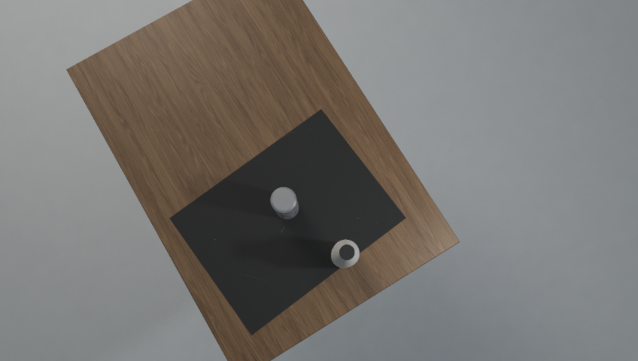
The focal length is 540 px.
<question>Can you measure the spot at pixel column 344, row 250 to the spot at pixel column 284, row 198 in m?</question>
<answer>0.163</answer>
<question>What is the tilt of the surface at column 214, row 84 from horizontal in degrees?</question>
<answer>0</answer>
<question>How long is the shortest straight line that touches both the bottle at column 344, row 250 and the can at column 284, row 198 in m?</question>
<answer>0.112</answer>
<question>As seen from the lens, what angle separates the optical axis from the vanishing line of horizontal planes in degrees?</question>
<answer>80</answer>
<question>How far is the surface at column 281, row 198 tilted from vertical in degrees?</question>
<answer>90</answer>
